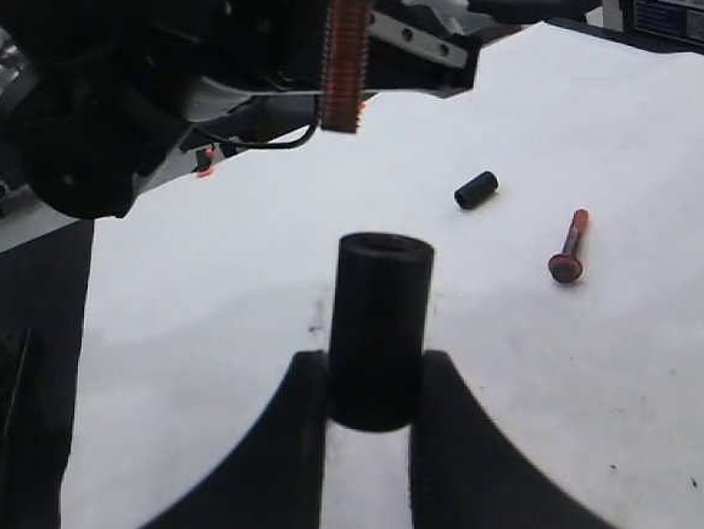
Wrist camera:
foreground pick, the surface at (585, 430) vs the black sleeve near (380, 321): The black sleeve near (380, 321).
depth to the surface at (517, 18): 163 cm.
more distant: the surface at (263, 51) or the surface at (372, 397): The surface at (263, 51).
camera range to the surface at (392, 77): 21 cm.
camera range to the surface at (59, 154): 25 cm.
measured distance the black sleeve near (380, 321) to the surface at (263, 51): 12 cm.
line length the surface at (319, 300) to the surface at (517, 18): 148 cm.
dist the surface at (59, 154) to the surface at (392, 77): 14 cm.
